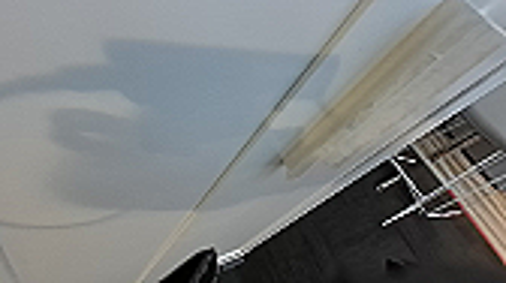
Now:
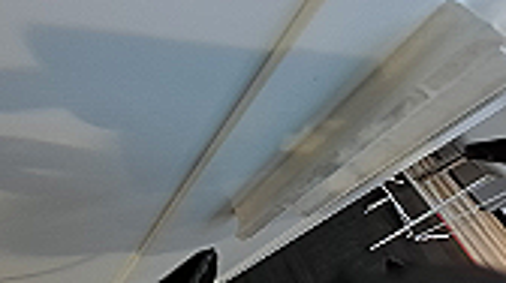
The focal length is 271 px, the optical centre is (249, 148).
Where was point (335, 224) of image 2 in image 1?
[349, 200]
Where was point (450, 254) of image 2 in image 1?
[462, 230]
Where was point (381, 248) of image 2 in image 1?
[392, 224]
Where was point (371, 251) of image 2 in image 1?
[383, 227]
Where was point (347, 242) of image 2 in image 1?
[360, 217]
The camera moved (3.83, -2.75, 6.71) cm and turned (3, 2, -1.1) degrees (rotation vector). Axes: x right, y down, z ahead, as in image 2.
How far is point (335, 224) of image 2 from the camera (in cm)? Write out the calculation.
Same point in image 1: (349, 200)
Lens distortion: small
With the camera's turn undone = (349, 200) rotated by (-3, -2, 1.1) degrees = (338, 216)
Shift in y = 216 - 224 = -8 px, too small to triangulate
Estimated depth ≈ 166.2 cm
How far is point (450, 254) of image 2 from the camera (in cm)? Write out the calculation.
Same point in image 1: (462, 230)
Lens distortion: small
With the camera's turn undone = (462, 230) rotated by (-3, -2, 1.1) degrees = (449, 247)
Shift in y = 247 - 254 = -7 px, too small to triangulate
Estimated depth ≈ 207.0 cm
